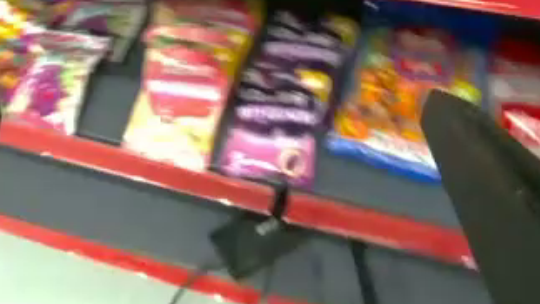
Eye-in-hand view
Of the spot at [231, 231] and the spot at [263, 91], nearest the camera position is the spot at [263, 91].
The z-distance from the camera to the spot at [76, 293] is 109.5 cm.
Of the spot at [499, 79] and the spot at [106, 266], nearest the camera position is the spot at [499, 79].
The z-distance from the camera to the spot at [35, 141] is 74.4 cm.
